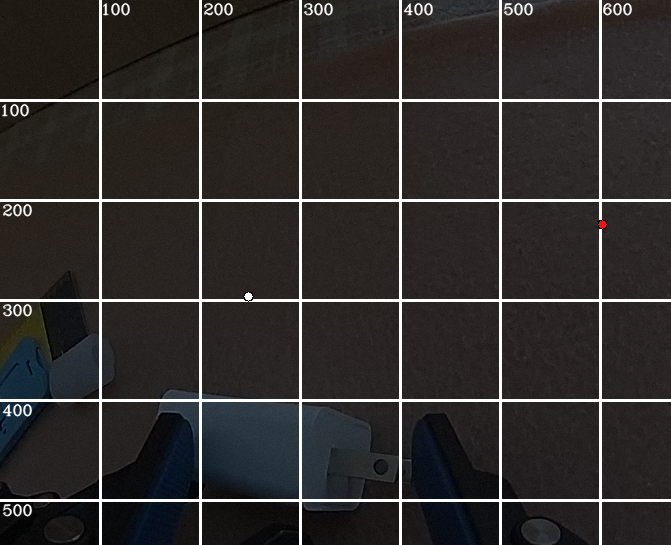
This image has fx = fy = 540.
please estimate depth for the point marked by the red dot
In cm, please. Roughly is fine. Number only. 13
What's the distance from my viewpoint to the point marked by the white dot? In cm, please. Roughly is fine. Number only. 18
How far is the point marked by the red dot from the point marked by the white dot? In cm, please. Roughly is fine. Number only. 11
